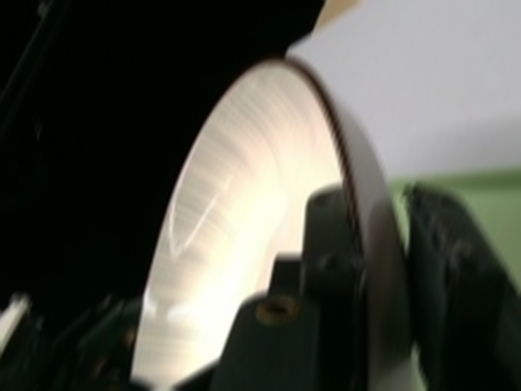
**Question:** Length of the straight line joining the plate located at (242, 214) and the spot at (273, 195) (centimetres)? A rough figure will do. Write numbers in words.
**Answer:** Two centimetres

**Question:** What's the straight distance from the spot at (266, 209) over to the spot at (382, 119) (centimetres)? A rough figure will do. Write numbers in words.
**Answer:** Twenty-three centimetres

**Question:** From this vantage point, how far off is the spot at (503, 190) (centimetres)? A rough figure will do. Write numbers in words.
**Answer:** Twenty-five centimetres

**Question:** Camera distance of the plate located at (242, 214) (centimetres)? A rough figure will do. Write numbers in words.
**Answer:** Twenty-one centimetres

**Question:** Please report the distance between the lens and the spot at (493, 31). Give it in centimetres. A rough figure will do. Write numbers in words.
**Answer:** Thirty-one centimetres

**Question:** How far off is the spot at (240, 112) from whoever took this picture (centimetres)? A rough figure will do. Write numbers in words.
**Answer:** Nineteen centimetres

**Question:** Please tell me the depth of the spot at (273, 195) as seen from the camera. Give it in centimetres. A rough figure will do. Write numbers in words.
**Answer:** Twenty centimetres

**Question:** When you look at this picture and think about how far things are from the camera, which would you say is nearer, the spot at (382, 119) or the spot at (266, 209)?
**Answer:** The spot at (266, 209)

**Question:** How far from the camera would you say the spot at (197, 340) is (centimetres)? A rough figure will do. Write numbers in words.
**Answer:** Twenty-two centimetres

